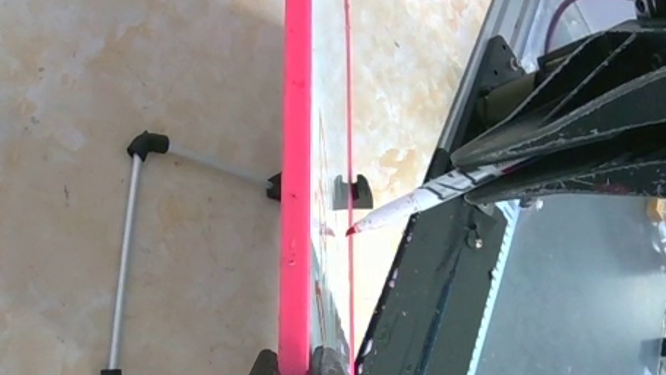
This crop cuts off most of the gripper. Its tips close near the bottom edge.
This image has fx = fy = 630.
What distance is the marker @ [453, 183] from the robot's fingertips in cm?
14.4 centimeters
